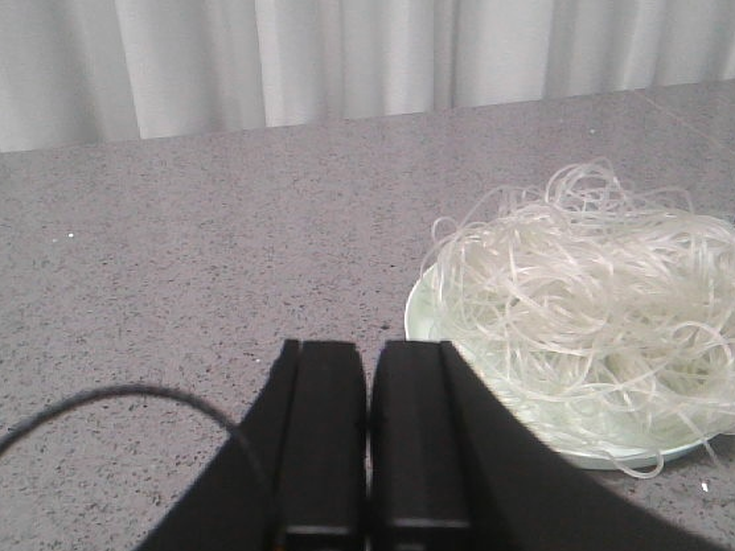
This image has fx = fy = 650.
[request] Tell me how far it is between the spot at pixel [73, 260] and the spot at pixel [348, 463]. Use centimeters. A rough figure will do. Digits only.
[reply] 44
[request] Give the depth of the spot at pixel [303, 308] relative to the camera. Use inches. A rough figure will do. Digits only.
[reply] 17
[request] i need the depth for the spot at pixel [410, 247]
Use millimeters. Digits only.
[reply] 478
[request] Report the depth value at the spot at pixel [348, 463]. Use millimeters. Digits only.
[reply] 85
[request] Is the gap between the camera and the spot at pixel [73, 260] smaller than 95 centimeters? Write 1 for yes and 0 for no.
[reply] 1
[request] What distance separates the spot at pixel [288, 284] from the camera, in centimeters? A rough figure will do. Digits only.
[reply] 44
